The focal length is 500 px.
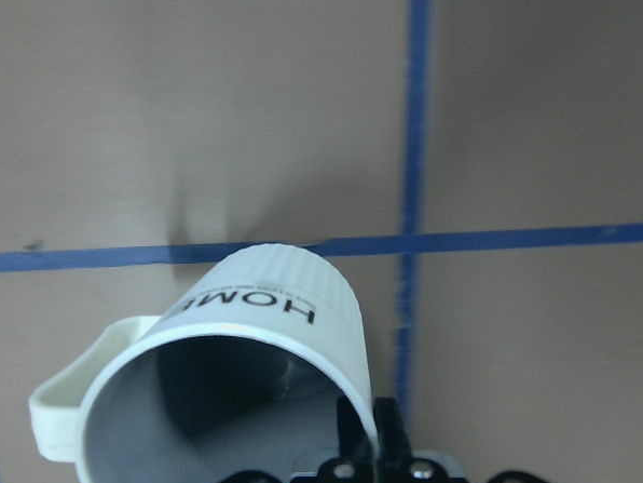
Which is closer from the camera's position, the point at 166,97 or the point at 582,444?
the point at 166,97

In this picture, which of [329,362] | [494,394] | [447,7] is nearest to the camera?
[329,362]

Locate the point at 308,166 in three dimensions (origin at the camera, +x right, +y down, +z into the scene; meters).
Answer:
(-0.007, -0.037, 0.252)

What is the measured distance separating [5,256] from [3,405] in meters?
0.092

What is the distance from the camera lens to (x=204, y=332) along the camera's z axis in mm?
127

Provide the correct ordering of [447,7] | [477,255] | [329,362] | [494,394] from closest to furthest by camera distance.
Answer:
[329,362] → [447,7] → [477,255] → [494,394]

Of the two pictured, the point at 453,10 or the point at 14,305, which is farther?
the point at 14,305

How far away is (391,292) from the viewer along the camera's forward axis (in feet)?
0.886

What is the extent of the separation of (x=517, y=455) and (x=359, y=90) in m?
0.233

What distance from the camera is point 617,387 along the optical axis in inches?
11.27

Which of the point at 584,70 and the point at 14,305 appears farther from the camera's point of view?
the point at 14,305

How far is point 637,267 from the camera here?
0.874 feet

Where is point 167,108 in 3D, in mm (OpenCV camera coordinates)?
(-74, -64, 244)

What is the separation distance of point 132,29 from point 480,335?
236 millimetres

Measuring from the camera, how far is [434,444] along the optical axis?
29.7cm

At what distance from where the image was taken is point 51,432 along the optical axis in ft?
0.487

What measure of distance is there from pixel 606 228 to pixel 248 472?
23.2 cm

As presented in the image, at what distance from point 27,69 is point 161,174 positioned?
0.077m

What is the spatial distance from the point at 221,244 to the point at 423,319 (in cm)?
11.7

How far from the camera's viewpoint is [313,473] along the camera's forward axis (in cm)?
11.6

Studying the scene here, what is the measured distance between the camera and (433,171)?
252 millimetres

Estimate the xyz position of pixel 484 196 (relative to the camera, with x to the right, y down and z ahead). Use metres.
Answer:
(0.084, -0.023, 0.256)

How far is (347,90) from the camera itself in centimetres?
24.1
